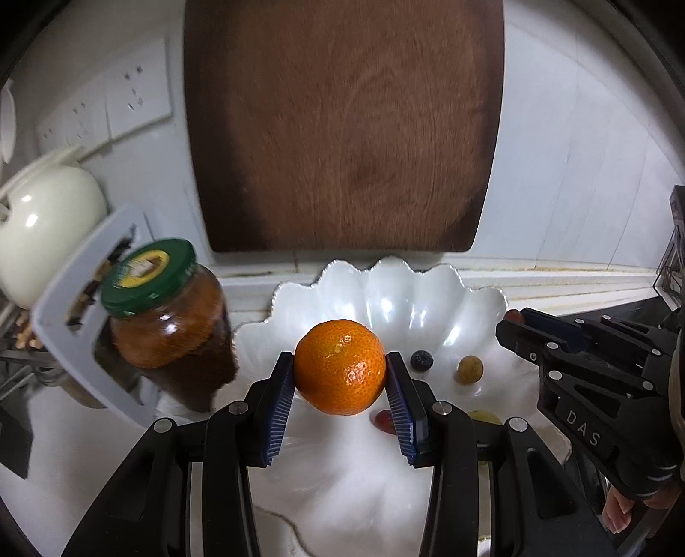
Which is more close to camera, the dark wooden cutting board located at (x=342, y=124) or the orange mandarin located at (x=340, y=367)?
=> The orange mandarin
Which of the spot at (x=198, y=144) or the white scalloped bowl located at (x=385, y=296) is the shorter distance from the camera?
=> The spot at (x=198, y=144)
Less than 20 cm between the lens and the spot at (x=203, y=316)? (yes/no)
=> Yes
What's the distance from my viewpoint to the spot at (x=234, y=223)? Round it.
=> 23 cm
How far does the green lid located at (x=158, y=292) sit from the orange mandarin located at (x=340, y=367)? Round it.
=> 12 cm
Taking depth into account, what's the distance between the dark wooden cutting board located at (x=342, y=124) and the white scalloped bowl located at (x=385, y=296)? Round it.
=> 18 cm
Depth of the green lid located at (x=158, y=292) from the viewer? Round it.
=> 13 cm
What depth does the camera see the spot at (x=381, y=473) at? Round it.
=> 17 cm
